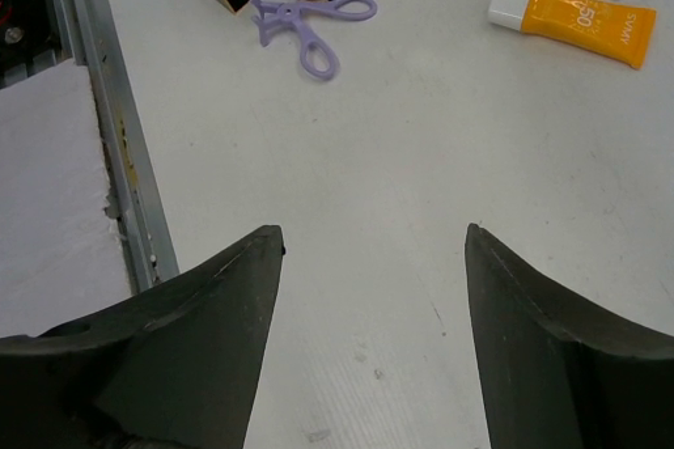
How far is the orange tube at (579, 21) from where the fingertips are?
The orange tube at (579, 21) is 288 millimetres away.

